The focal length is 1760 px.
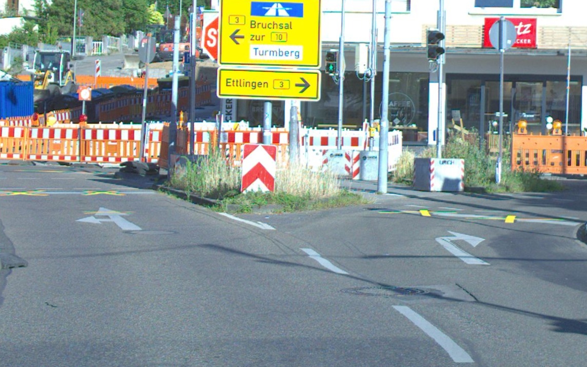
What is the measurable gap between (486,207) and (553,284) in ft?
41.3

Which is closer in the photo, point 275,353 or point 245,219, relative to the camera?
point 275,353

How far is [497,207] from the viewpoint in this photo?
93.3ft

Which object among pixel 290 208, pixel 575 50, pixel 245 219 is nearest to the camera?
pixel 245 219

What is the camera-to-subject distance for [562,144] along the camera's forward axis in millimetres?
42179

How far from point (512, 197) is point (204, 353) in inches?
816

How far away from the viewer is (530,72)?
48500 mm

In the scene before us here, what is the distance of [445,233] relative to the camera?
2241cm

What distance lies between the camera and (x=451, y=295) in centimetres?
1499

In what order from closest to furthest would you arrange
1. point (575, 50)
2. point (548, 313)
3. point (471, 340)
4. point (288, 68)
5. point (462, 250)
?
point (471, 340) < point (548, 313) < point (462, 250) < point (288, 68) < point (575, 50)

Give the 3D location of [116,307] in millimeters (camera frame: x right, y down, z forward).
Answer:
(-1367, 951, 13636)

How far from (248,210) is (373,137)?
64.2ft

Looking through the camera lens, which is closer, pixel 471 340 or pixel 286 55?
pixel 471 340

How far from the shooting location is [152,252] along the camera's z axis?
19.0m

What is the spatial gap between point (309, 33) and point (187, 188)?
3.96 m

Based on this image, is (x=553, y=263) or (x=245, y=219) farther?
(x=245, y=219)

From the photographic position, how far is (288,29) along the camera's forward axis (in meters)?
29.1

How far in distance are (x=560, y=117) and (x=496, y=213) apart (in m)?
21.9

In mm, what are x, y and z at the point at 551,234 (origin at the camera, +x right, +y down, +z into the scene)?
(3305, 650, 22444)

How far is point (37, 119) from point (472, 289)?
1754 inches

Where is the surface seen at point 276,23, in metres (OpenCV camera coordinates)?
(-0.28, -2.62, 29.05)

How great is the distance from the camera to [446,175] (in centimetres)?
3260

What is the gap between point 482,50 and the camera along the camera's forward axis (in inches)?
1859
